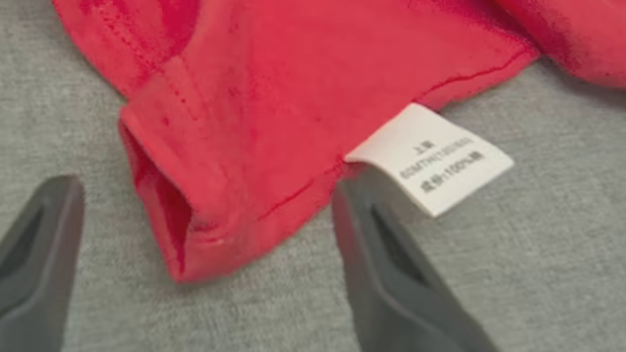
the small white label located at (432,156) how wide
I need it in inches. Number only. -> 1.1
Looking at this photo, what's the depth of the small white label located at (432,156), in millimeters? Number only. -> 152
